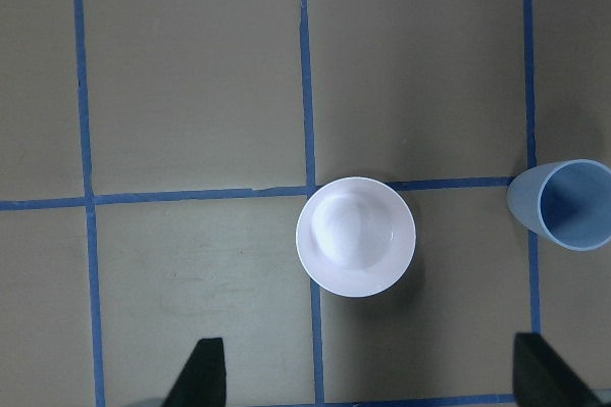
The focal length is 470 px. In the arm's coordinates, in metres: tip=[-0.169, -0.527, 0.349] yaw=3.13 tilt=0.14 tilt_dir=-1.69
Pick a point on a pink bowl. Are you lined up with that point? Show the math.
Pink bowl: at (355, 235)
Where the gripper would land: (339, 236)
Offset right in the image ≈ 0.018 m
Offset up in the image ≈ 0.001 m
Image right, in the arm's axes = (cos(yaw), sin(yaw)) = (cos(3.13), sin(3.13)) = (-1.000, 0.012)
Image up, in the arm's axes = (-sin(yaw), cos(yaw)) = (-0.012, -1.000)
Move = offset right × image right + offset up × image up = 0.018 × (-1.000, 0.012) + 0.001 × (-0.012, -1.000) = (-0.018, -0.001) m
New position = tip + move = (-0.169, -0.527) + (-0.018, -0.001) = (-0.187, -0.528) m
Length of the move = √((-0.018)² + (-0.001)²) = 0.018 m
Lined up (within 0.02 m)? 0.018 < 0.02, so yes
